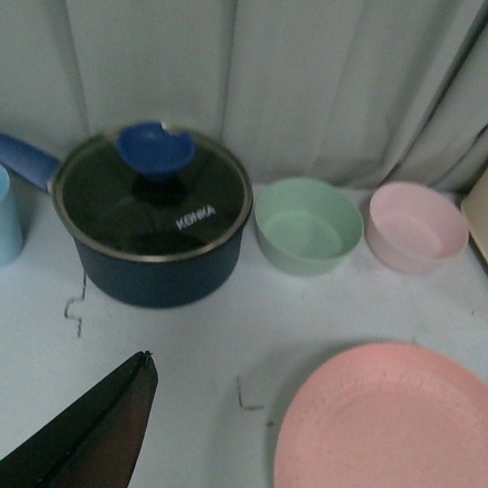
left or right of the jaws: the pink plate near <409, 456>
Right.
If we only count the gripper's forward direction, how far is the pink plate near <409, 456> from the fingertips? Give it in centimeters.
16.1 centimeters.
